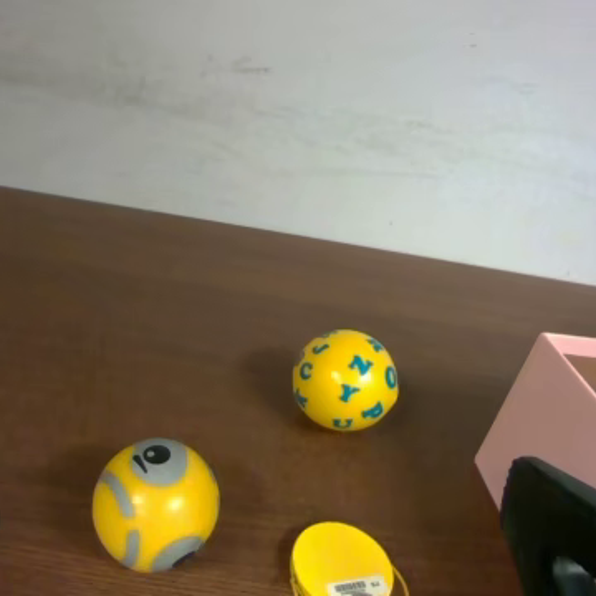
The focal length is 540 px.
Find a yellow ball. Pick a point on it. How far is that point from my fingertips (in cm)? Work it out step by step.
Where the fingertips would meet: at (248, 489), depth ~ 9.5 cm
Yellow ball: at (158, 487), depth ~ 22.7 cm
Forward = object depth - fingertip depth = 22.7 - 9.5 = 13.2 cm
Right of the fingertips ~ -4.0 cm
Down from the fingertips ~ 4.6 cm
Total distance = sqrt(forward**2 + right**2 + down**2) = sqrt(13.2**2 + (-4.0)**2 + 4.6**2) = 14.5 cm
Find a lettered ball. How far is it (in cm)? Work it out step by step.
Pixel: (345, 378)
Opposite edges: (295, 387), (397, 373)
Size in the image = sqrt((397 - 295)**2 + (387 - 373)**2) = 103 px
Physical size ~ 6.3 cm
Depth = focal length * physical size / size in the image = 540 * 6.3 / 103 = 33.0 cm
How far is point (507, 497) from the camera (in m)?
0.095
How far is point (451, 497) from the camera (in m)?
0.321
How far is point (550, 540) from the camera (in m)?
0.081
